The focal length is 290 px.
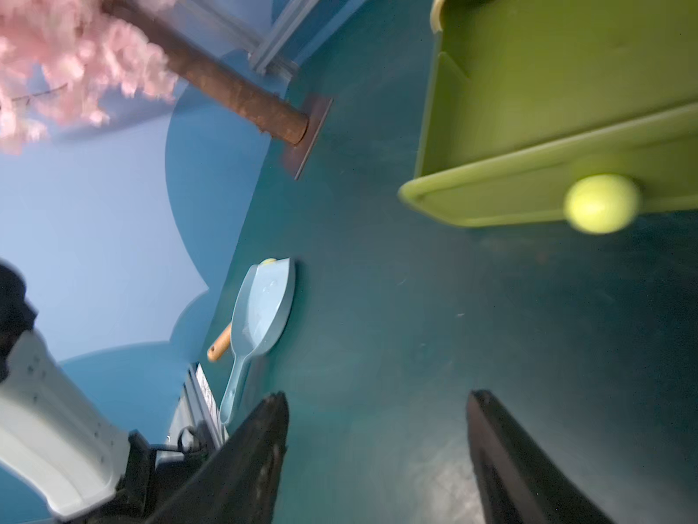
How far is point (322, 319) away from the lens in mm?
318

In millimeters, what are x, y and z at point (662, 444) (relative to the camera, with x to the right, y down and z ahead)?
(120, 65, 107)

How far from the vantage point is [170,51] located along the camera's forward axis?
410 millimetres

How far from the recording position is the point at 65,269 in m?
0.61

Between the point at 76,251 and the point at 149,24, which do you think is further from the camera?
the point at 76,251

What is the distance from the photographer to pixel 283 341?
1.232 ft

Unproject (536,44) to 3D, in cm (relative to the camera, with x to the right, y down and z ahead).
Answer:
(11.5, -12.3, 16.9)

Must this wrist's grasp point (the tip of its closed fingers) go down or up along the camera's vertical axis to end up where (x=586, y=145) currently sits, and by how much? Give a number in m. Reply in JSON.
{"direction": "up", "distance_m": 0.088}

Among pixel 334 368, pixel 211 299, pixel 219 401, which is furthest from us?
pixel 211 299

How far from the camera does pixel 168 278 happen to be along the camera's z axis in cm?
69.4

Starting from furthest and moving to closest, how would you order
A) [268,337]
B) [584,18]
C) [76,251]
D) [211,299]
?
[211,299]
[76,251]
[268,337]
[584,18]

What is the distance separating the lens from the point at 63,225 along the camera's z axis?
0.60 meters

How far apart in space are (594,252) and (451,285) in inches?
3.20

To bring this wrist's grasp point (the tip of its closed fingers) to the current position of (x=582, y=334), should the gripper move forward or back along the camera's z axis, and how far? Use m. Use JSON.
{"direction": "forward", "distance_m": 0.039}

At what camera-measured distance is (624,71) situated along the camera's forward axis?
0.436ft

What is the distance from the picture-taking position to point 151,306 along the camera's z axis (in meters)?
0.69

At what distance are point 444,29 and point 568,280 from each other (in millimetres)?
168

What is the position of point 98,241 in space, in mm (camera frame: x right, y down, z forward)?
(-507, -40, 627)

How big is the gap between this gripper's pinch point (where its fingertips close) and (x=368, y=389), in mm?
150

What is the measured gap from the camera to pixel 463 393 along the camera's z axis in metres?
0.17

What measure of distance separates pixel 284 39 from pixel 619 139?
68.8cm

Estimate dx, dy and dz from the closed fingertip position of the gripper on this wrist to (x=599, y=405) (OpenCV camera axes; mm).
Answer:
(99, 10, 29)

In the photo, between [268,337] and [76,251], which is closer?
[268,337]

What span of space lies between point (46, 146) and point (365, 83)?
0.61 meters

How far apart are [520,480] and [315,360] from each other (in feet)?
0.84

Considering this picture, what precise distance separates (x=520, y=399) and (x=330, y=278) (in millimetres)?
212

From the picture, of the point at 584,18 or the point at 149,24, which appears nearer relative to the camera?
the point at 584,18
